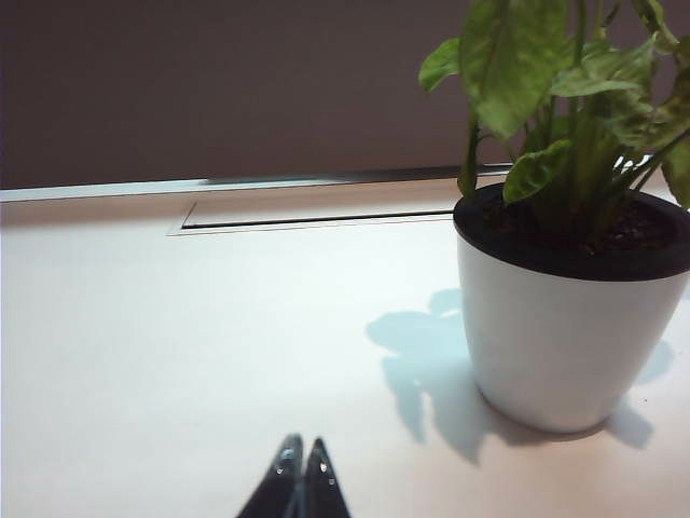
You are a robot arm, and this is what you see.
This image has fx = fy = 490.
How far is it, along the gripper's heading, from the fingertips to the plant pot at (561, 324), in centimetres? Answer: 14
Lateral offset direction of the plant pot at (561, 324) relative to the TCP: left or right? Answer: right
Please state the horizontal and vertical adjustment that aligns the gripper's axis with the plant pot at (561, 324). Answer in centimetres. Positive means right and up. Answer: (11, -7)
